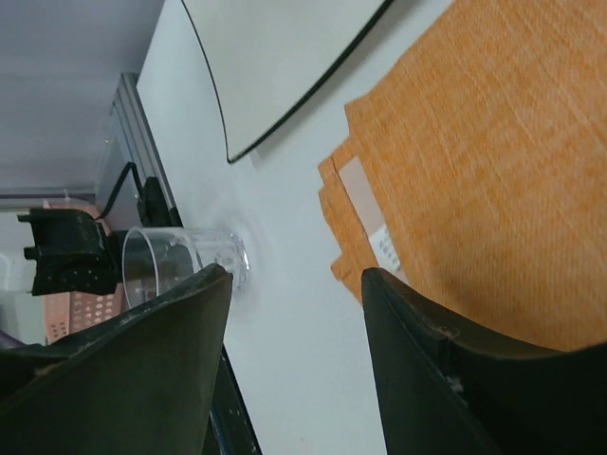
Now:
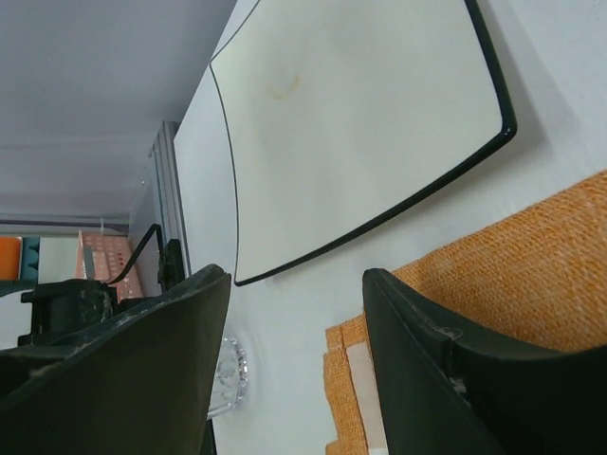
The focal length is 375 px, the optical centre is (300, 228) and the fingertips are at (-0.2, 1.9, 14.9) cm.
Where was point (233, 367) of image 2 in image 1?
[233, 256]
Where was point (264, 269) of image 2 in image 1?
[253, 138]
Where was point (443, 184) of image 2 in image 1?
out of view
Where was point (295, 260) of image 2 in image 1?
[282, 117]
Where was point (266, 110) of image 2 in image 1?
out of view
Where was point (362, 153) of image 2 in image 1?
out of view
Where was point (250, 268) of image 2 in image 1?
[240, 143]
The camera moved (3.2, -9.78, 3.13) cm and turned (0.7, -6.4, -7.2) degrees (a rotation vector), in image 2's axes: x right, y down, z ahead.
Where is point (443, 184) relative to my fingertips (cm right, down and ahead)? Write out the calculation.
Match in image 1: out of view, so can't triangulate
Depth ~ 15.3 cm
Right of the camera = (x - centre x) * depth / focal length = (443 - 300) * 15.3 / 375 = 5.8 cm
Down from the camera = (y - centre y) * depth / focal length = (184 - 228) * 15.3 / 375 = -1.8 cm
From the fingertips = (right, down, depth) - fingertips = (5.8, -1.8, 15.3) - (-0.2, 1.9, 14.9) = (6.0, -3.7, 0.4) cm
Between the fingers? no
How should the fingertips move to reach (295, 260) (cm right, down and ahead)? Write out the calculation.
Match in image 1: (282, 117)
Lens distortion: small
Without the rotation = (282, 117) rotated by (-0.7, 6.4, 7.2) degrees = (338, 123)
Shift in y = 123 - 260 = -137 px
Pixels from centre = 123 - 228 = -105 px
Depth = (focal length * move down - pixels from centre * move ahead) / shift = (375 * (-9.78) - (-105) * 3.13) / (-137) = (-3667.5 - (-328.65)) / (-137) = -3338.85 / (-137) = 24.4 cm
Right of the camera = (x - centre x) * depth / focal length = (295 - 300) * 24.4 / 375 = -0.3 cm
Down from the camera = (y - centre y) * depth / focal length = (260 - 228) * 24.4 / 375 = 2.1 cm
From the fingertips = (right, down, depth) - fingertips = (-0.3, 2.1, 24.4) - (-0.2, 1.9, 14.9) = (-0.1, 0.2, 9.5) cm
Between the fingers? no
